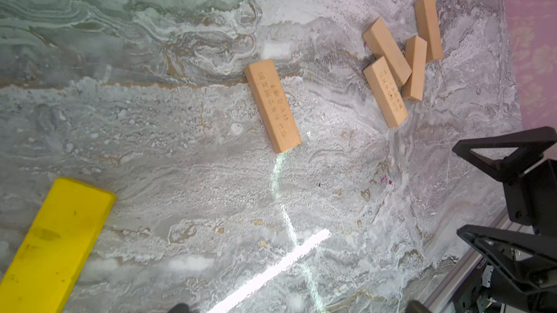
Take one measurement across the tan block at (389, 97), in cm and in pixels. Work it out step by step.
Actual span ≈ 7.5 cm
Edge pixels: (373, 63), (401, 123)
Apparent span = √((401 - 373)² + (123 - 63)²) = 66 px
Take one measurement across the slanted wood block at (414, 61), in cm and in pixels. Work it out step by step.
Actual span ≈ 7.9 cm
Edge pixels: (411, 100), (417, 36)
Apparent span = √((417 - 411)² + (100 - 36)²) = 64 px
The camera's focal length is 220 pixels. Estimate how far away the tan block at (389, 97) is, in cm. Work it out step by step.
Depth = focal length · actual span / apparent span = 220 · 7.5 / 66 = 25.0 cm
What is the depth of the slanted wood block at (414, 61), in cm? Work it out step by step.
Depth = focal length · actual span / apparent span = 220 · 7.9 / 64 = 27.2 cm
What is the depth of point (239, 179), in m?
0.200
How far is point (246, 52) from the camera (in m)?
0.200
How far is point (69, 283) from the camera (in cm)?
14.0
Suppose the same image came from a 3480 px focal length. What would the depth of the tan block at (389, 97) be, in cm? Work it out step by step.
Depth = focal length · actual span / apparent span = 3480 · 7.5 / 66 = 395.5 cm
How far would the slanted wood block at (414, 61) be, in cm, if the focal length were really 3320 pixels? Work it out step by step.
Depth = focal length · actual span / apparent span = 3320 · 7.9 / 64 = 409.8 cm
